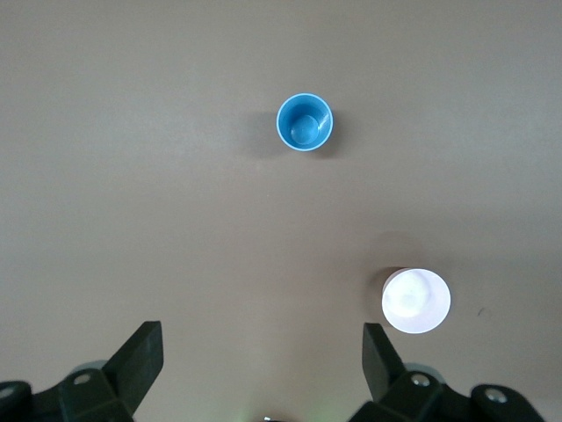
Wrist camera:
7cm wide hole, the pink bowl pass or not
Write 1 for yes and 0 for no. 0
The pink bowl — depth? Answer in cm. Depth: 63.3cm.
